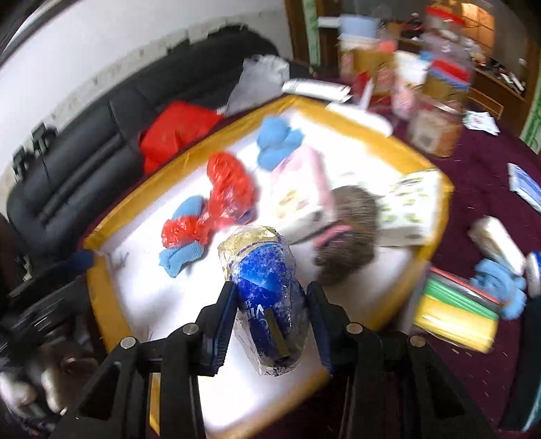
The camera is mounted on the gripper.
How far apart, point to point, are pixel [104, 127] and pixel [208, 193]? Use cm. Just the number.
92.6
Tell me the depth offset from pixel [192, 319] to pixel [208, 193]. Use cm. Just the number.
7.2
How far does the camera sit from pixel [381, 160]? Use cm. Just the number.
21.0
Tell me how far into the scene pixel [336, 272] sits, measured from the camera. Use cm. Just the number.
16.1
